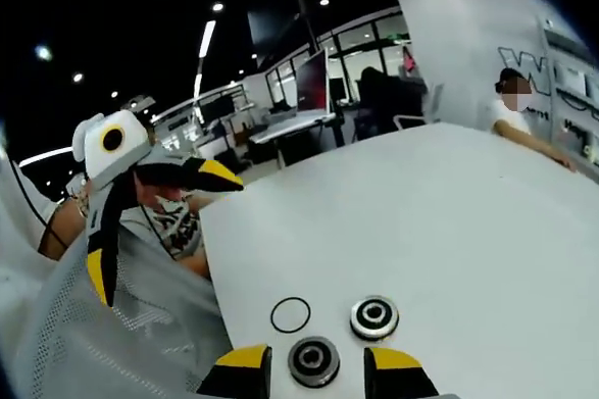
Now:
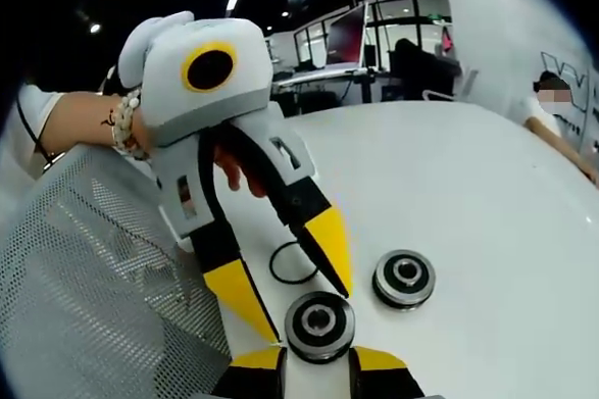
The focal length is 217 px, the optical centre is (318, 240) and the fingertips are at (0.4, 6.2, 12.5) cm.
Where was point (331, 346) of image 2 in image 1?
[324, 374]
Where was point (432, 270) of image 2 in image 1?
[395, 308]
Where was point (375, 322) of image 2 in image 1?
[357, 353]
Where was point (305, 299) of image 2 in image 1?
[300, 343]
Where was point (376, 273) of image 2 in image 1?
[351, 318]
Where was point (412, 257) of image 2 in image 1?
[378, 301]
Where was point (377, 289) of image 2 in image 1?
[353, 329]
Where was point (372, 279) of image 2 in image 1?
[350, 321]
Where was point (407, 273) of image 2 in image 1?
[374, 314]
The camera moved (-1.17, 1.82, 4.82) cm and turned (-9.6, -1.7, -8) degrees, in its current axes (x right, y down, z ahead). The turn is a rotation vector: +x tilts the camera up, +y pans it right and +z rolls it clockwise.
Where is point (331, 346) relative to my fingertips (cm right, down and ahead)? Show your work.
Same point in image 1: (324, 374)
Lens distortion: too large to triangulate
Depth by eye: about 10.8 cm
Right of the camera: about 0.7 cm
Down from the camera: about 5.8 cm
Offset = (right, down, depth) - fingertips = (0.7, 5.8, 10.8) - (0.4, 6.2, 12.5) = (0.3, -0.4, -1.7) cm
If I closed now, would that point be between the fingertips? yes
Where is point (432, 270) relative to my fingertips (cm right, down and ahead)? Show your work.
Same point in image 1: (395, 308)
Lens distortion: too large to triangulate
Depth by eye: about 13.2 cm
Right of the camera: about 7.7 cm
Down from the camera: about 2.1 cm
Offset = (right, down, depth) - fingertips = (7.7, 2.1, 13.2) - (0.4, 6.2, 12.5) = (7.3, -4.1, 0.7) cm
If I closed now, would that point be between the fingertips? no
